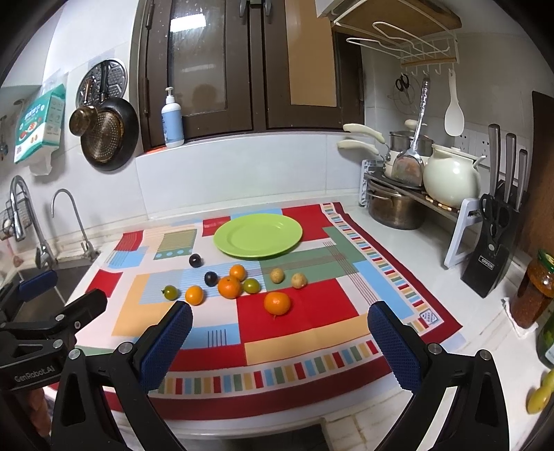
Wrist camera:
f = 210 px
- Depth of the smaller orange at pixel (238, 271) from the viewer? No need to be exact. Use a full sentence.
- From where the picture was taken, the smaller orange at pixel (238, 271) is about 38 centimeters away.
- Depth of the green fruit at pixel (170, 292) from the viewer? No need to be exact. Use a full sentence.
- From where the picture was taken, the green fruit at pixel (170, 292) is about 34 centimeters away.
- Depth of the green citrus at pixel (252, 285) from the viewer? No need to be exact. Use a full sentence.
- From where the picture was taken, the green citrus at pixel (252, 285) is about 36 centimeters away.
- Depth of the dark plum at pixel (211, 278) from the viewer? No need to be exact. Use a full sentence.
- From where the picture was taken, the dark plum at pixel (211, 278) is about 38 centimeters away.
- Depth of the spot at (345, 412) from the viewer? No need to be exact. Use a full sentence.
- From where the picture was taken, the spot at (345, 412) is about 17 centimeters away.
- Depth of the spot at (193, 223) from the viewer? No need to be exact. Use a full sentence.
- From where the picture was taken, the spot at (193, 223) is about 60 centimeters away.
